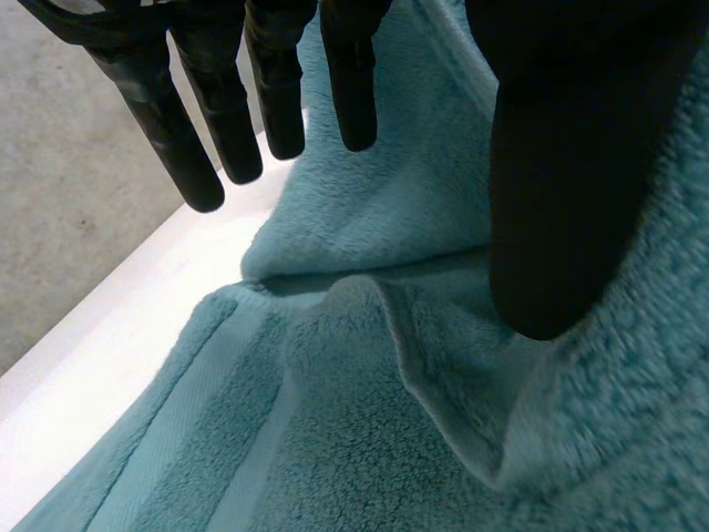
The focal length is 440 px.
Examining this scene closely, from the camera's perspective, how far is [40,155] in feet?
1.966

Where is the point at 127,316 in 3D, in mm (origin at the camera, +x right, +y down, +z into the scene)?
(-276, 57, 524)

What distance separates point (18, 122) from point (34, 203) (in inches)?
4.40

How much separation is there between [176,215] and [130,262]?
4.85 inches

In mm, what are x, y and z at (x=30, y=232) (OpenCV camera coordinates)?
(-434, -50, 575)

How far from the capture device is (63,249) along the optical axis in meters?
0.603

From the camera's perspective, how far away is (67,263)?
1.984ft

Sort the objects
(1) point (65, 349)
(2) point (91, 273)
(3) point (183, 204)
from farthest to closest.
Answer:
(3) point (183, 204) → (2) point (91, 273) → (1) point (65, 349)

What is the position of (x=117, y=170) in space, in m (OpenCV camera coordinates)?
(-0.377, -0.158, 0.686)

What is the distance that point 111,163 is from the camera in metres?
0.677

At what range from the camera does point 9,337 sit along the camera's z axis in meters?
0.539

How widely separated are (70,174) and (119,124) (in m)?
0.124

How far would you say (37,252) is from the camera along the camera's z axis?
57.7 centimetres

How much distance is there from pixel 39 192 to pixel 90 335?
0.230 metres

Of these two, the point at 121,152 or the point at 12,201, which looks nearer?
the point at 12,201

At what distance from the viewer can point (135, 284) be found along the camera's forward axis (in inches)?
23.05

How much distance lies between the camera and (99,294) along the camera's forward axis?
60.2cm

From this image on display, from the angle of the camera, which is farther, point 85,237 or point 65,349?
point 85,237

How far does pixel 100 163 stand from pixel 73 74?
0.137 meters

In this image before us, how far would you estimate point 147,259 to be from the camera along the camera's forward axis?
63.5cm

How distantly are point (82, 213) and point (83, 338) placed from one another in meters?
0.214

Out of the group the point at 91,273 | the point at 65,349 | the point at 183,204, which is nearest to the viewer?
the point at 65,349
